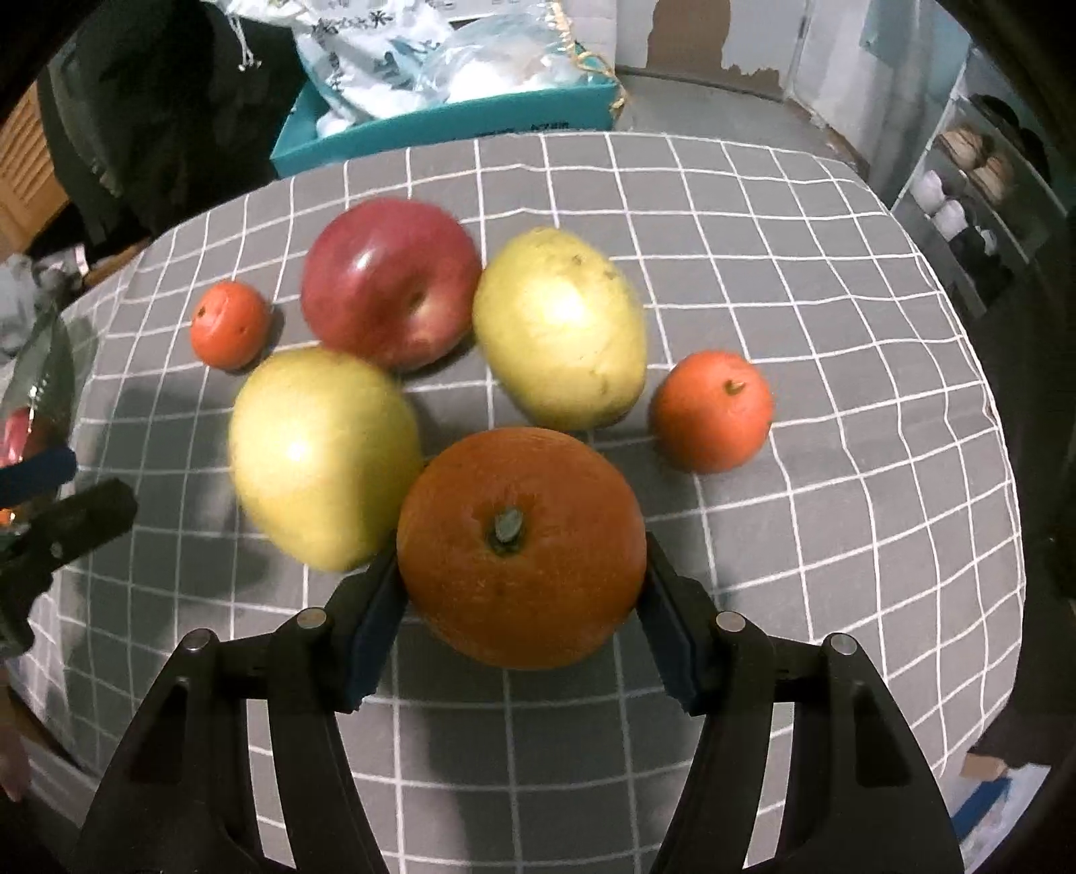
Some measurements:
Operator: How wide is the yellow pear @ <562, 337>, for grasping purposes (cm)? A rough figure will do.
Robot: 6 centimetres or so.
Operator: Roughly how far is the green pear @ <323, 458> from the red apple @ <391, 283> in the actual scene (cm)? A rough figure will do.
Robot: It's about 6 centimetres.
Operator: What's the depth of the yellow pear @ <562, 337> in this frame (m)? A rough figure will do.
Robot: That's 0.12 metres.
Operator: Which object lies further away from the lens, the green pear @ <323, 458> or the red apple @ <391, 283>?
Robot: The red apple lies farther out.
